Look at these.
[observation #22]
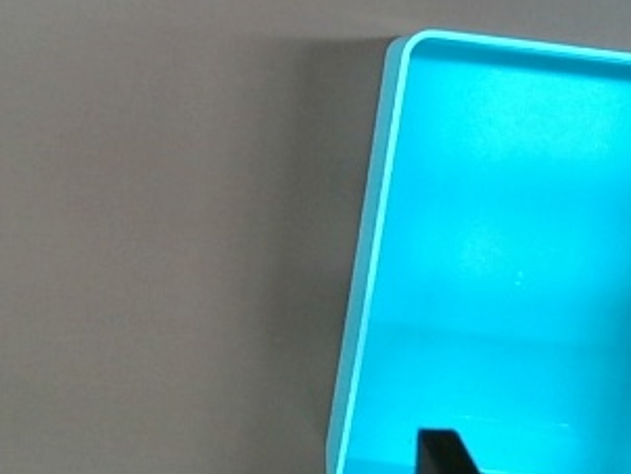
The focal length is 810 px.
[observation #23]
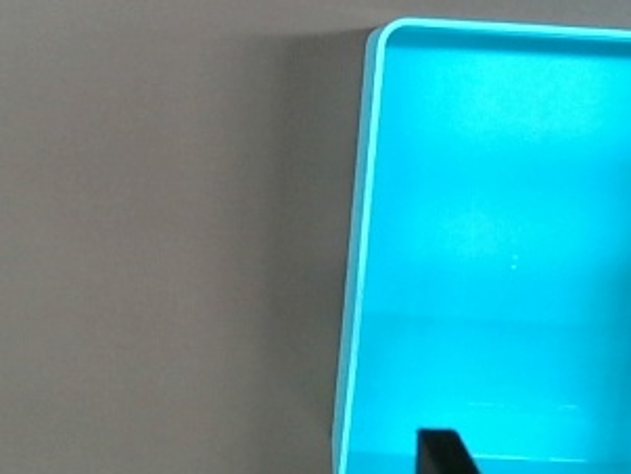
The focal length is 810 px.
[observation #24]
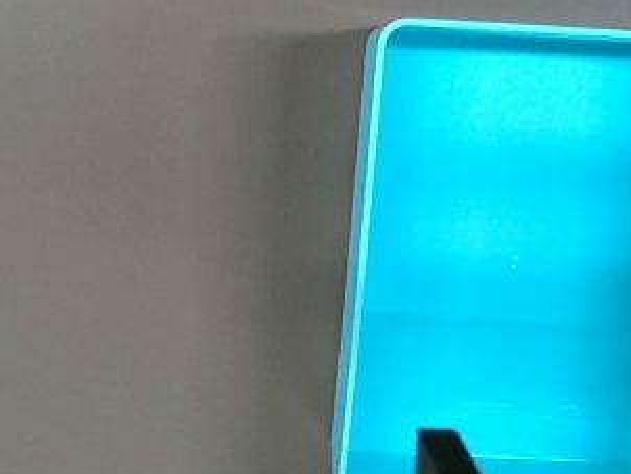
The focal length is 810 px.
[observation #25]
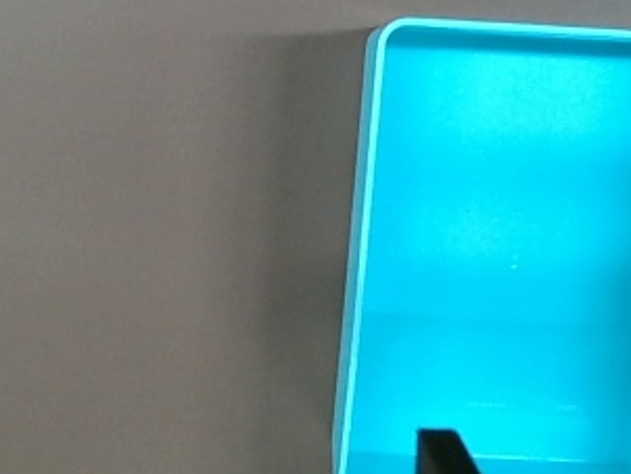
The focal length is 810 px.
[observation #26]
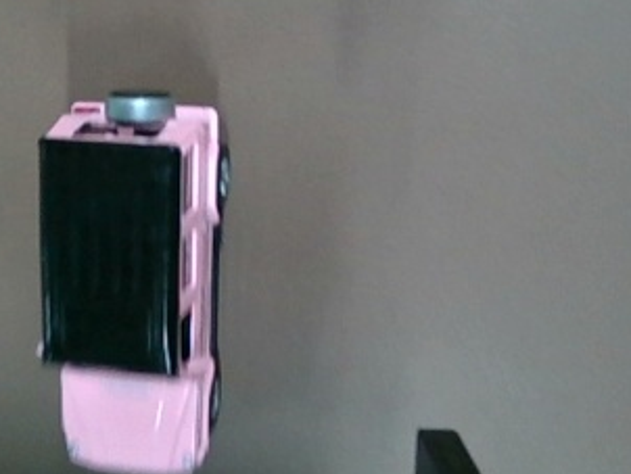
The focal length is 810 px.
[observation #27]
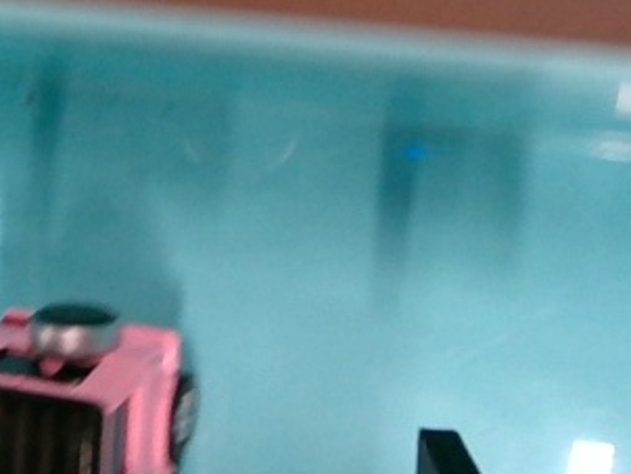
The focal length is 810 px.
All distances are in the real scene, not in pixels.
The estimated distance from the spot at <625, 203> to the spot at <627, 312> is 28 mm.
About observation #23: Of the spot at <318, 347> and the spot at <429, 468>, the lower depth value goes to the spot at <429, 468>.
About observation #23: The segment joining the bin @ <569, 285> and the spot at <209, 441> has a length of 258 mm.
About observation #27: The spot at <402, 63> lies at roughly 106 mm from the camera.
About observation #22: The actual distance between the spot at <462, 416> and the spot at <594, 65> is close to 244 mm.
